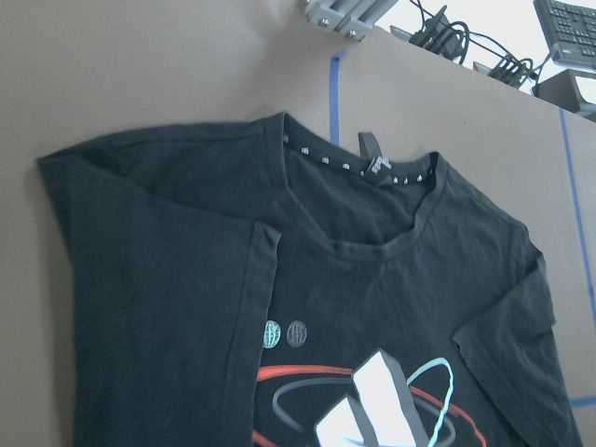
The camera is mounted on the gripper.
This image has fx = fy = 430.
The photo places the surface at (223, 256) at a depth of 315 millimeters.
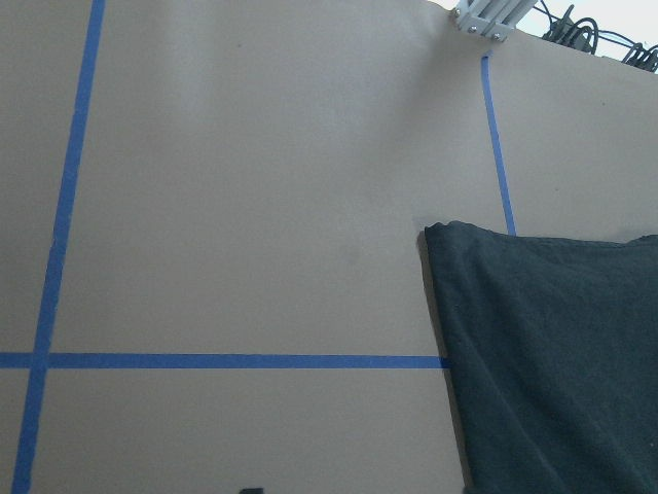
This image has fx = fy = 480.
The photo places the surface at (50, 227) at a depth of 335 millimeters.
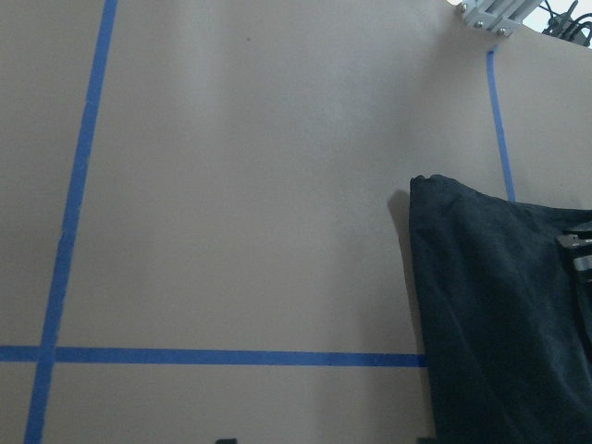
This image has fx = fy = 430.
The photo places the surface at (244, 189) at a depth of 353 millimeters.
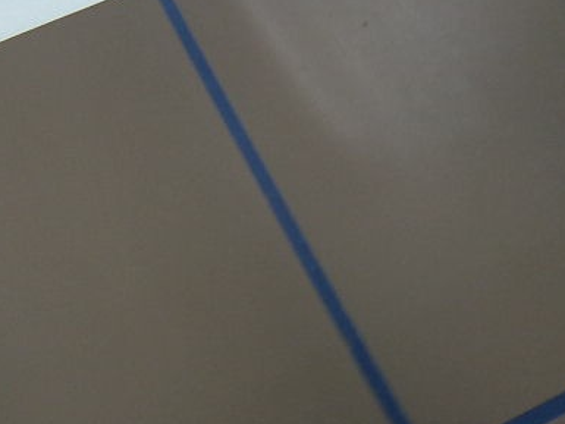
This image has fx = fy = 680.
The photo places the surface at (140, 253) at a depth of 430 millimeters.
